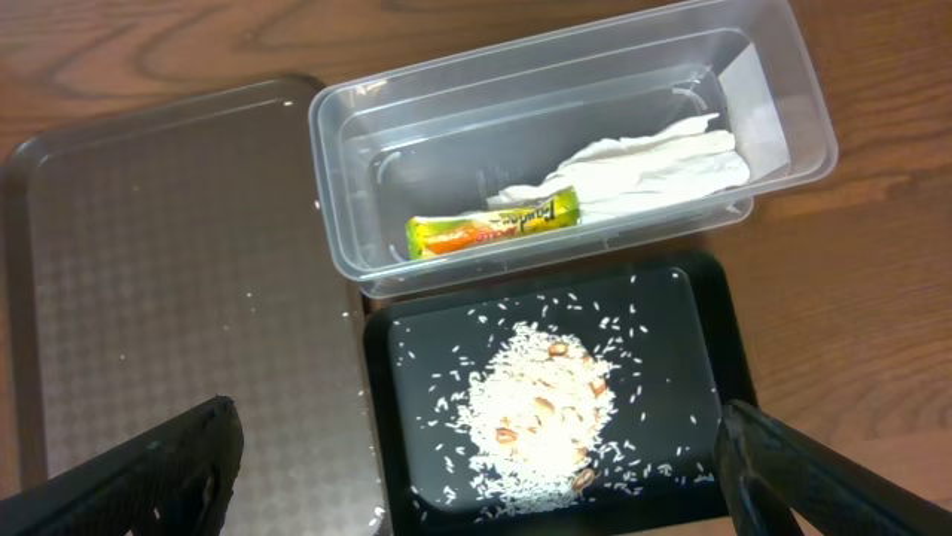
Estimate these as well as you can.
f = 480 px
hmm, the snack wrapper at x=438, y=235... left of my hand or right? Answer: left
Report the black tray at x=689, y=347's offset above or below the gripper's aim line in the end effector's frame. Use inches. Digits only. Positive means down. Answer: 5.6
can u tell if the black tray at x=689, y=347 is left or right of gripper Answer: right
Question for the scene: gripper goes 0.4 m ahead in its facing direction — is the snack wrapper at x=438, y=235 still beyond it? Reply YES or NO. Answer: NO
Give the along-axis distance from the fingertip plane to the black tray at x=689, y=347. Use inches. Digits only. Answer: 9.6
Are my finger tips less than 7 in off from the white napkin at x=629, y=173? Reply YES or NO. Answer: NO
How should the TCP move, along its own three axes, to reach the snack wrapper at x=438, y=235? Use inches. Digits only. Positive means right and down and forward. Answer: (-1.1, 2.4, 10.8)
